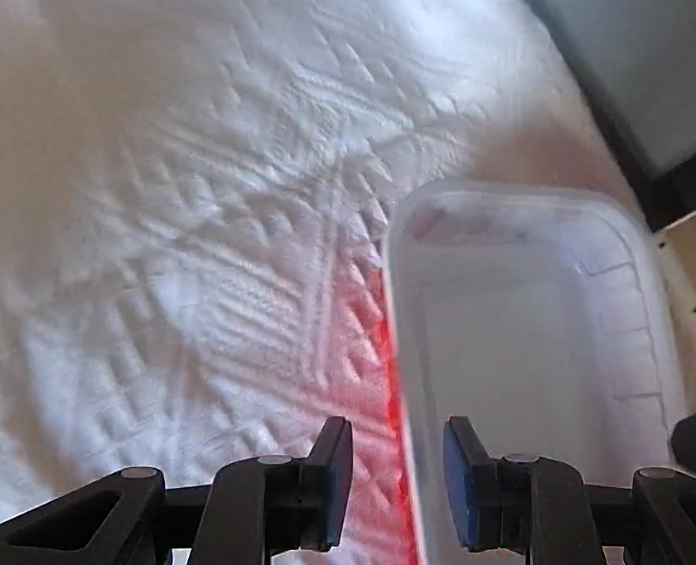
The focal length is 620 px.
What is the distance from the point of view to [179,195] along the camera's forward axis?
209mm

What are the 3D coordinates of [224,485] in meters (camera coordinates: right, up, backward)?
(-0.020, -0.032, -0.093)

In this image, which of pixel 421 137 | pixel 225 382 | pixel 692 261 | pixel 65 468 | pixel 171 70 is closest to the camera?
pixel 65 468

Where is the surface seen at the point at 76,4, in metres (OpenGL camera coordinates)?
(-0.111, 0.111, -0.214)

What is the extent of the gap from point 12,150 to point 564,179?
0.685ft

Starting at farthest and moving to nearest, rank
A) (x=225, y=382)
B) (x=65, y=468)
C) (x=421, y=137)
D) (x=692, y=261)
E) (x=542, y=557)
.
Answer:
(x=692, y=261), (x=421, y=137), (x=225, y=382), (x=65, y=468), (x=542, y=557)

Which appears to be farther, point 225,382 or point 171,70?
point 171,70

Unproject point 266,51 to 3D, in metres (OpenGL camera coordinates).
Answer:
(-0.034, 0.093, -0.237)

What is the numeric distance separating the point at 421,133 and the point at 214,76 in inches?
3.37

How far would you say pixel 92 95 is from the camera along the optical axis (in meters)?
0.207

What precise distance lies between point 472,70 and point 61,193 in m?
0.171

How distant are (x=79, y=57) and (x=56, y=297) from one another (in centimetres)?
9.3

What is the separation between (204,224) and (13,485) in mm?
107

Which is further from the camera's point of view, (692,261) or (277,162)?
(692,261)

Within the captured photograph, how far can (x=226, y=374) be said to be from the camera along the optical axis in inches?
7.68

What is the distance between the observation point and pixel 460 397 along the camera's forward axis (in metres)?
0.207

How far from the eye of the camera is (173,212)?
206mm

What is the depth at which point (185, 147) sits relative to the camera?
21.4 cm

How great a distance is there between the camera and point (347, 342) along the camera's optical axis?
0.697 feet

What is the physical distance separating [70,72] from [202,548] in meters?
0.194

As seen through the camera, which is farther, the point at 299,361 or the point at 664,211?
the point at 664,211

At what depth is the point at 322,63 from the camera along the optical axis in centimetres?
24.3

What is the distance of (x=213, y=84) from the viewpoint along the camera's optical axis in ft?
0.738
